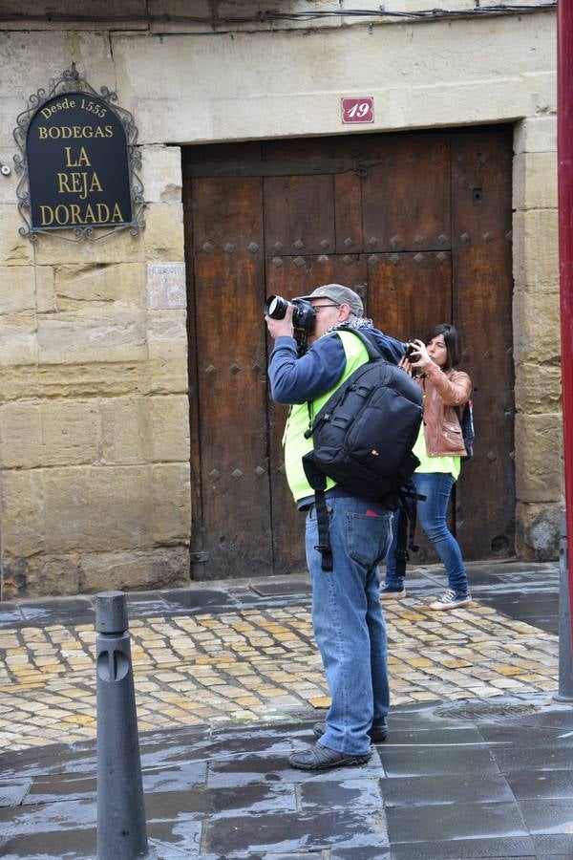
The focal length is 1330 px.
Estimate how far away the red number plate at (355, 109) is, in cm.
851.6
